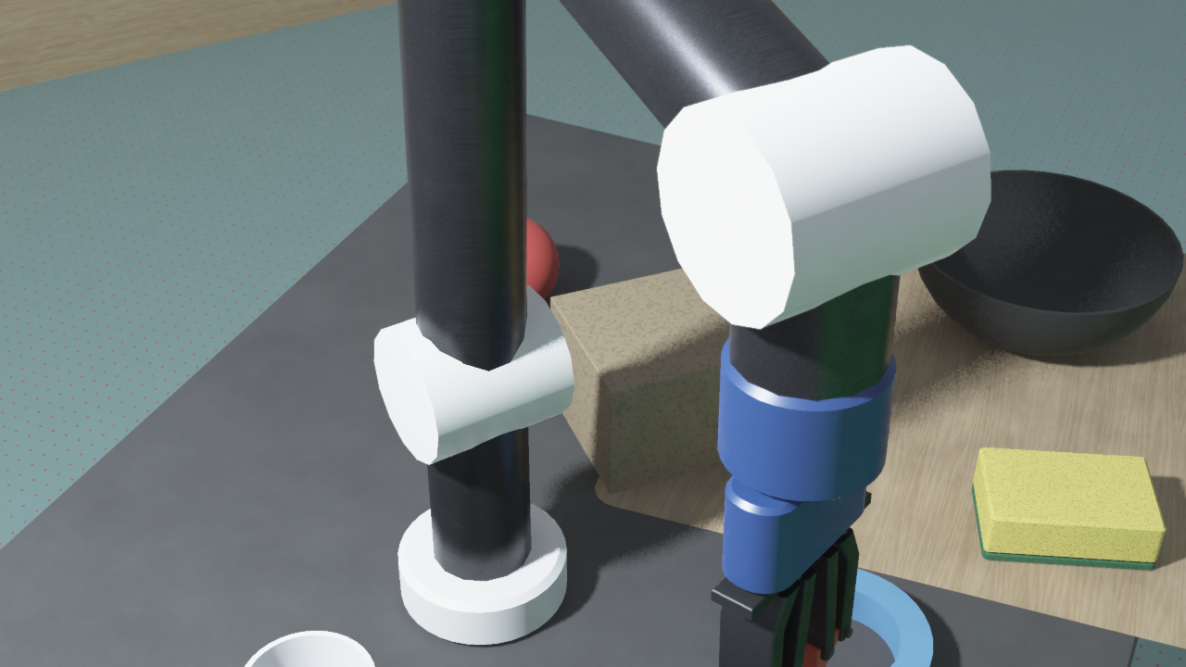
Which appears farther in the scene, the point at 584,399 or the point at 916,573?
the point at 584,399

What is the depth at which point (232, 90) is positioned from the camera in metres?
3.307

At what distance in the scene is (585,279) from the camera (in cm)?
124.1

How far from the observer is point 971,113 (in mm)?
525

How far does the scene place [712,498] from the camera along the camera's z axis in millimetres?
1037

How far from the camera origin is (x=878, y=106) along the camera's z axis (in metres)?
0.515

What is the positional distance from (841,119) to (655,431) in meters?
0.531

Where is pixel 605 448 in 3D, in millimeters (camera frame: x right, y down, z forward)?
(8, 75, 1026)

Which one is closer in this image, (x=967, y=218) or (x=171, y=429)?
(x=967, y=218)

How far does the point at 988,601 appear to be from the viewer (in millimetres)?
964

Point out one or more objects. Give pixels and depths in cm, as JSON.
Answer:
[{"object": "sponge", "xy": [1066, 509], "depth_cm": 97.7}]

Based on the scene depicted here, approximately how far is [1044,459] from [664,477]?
0.805 feet

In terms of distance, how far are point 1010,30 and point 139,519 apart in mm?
2931

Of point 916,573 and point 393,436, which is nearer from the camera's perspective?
point 916,573

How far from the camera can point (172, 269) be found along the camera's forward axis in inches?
109.11

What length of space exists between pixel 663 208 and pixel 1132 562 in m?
0.560

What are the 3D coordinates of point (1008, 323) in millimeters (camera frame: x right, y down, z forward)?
(289, -7, 1099)

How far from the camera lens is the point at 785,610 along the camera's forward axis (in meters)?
0.612
